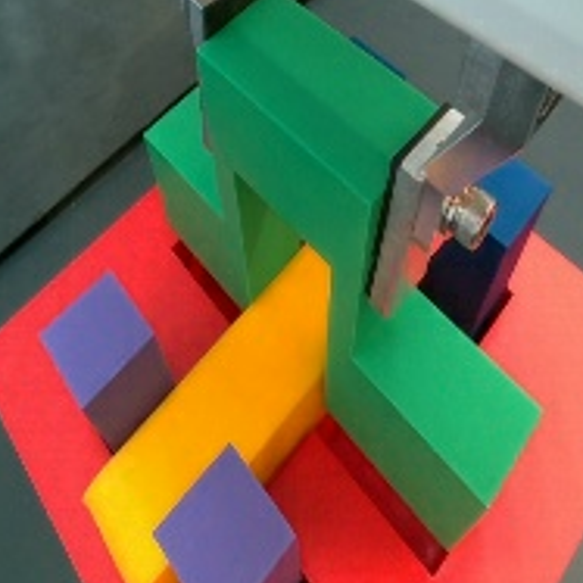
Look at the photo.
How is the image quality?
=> The picture is evenly lit but low in resolution and a little soft.
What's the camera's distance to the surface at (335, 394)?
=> about 18.6 cm
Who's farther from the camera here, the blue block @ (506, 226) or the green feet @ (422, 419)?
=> the blue block
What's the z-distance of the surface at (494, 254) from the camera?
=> about 18.1 cm
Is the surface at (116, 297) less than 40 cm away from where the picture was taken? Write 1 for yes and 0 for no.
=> 1
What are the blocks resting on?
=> A red slotted board
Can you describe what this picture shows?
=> Metal gripper jaws hold a green arch-shaped block over a yellow bar, with purple and dark blue blocks standing around it.
